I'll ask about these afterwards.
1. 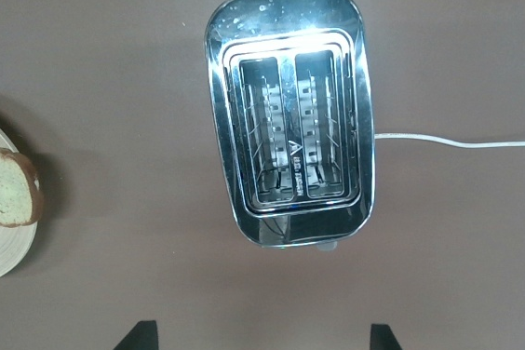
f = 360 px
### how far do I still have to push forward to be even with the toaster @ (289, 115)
~201 mm

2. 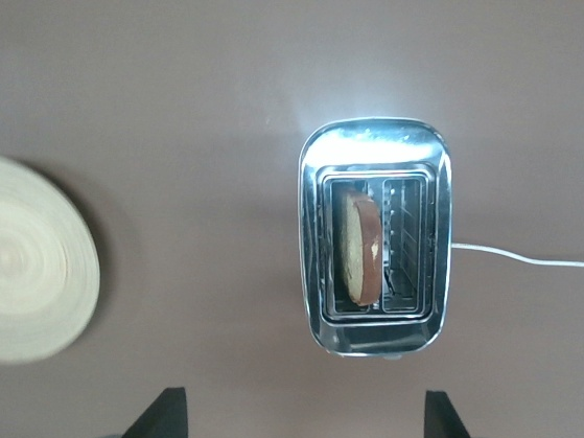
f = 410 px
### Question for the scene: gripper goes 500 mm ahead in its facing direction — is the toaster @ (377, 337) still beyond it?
no

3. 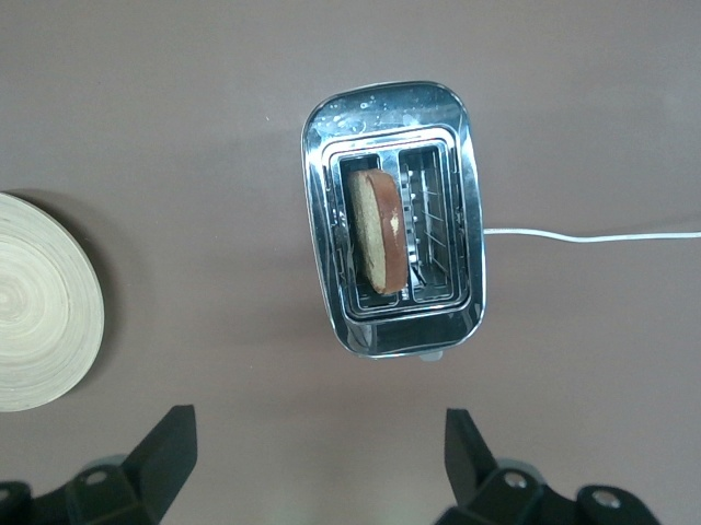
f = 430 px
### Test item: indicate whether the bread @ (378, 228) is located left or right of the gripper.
right

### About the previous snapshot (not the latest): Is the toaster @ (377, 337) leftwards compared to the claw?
no

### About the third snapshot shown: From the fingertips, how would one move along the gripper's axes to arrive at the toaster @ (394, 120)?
48 mm right, 158 mm up, 215 mm forward

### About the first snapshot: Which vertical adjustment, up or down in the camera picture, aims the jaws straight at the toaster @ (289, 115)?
up

